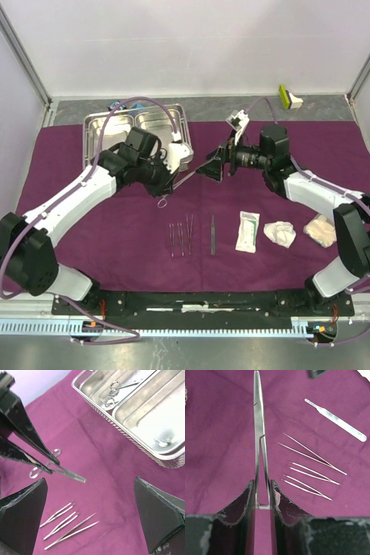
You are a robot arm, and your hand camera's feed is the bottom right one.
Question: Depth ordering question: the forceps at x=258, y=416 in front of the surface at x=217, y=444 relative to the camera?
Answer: Yes

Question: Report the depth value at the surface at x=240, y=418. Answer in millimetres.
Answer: Approximately 255 mm

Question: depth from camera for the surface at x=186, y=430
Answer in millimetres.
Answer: Approximately 247 mm

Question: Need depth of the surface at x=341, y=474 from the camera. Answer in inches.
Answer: Approximately 11.6 in

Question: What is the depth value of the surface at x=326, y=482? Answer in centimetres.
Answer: Approximately 29.4 cm

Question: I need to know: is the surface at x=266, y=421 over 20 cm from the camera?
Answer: Yes

